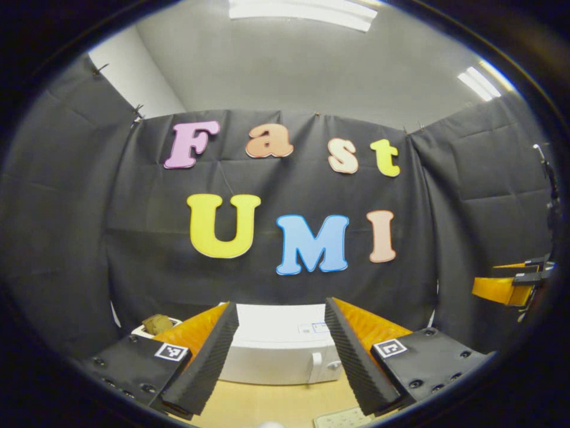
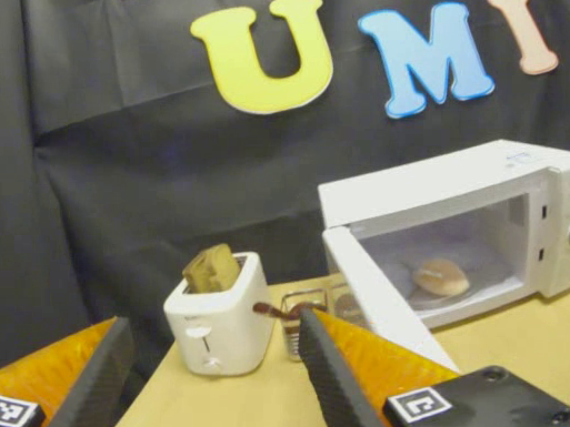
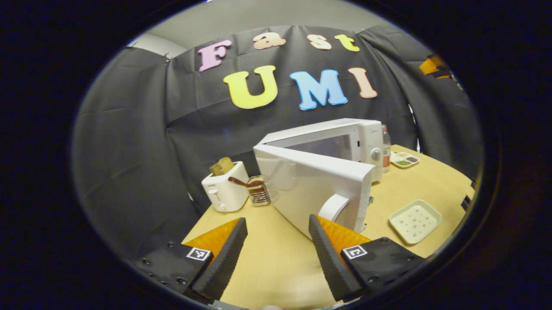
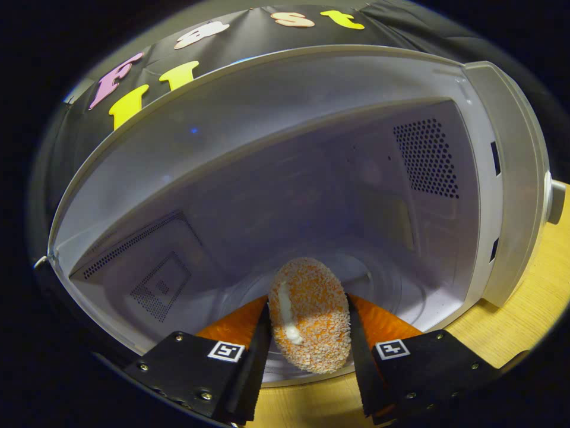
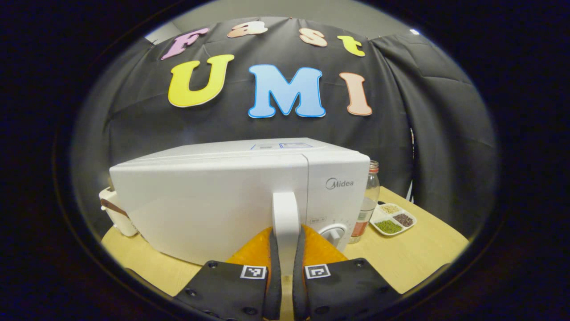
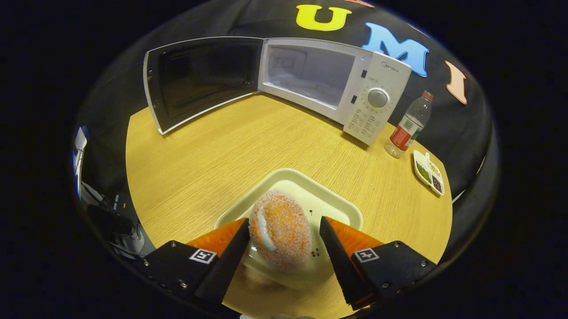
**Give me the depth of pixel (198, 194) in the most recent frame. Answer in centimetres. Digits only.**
16.8

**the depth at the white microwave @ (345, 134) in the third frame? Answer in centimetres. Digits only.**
40.5

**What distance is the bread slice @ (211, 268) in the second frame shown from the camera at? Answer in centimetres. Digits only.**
56.3

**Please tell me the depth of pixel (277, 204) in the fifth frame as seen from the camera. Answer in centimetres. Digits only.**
12.1

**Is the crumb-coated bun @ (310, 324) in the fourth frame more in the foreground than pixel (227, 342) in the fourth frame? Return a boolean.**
false

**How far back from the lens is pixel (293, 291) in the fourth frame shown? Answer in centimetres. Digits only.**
10.7

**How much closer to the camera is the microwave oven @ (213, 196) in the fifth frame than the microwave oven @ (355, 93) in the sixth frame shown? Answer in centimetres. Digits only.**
12.3

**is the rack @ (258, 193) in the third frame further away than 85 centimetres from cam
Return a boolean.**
false

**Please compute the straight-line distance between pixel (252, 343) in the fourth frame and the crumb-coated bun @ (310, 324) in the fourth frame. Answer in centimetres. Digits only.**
3.8

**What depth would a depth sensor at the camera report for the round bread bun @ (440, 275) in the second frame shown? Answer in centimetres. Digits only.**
62.1

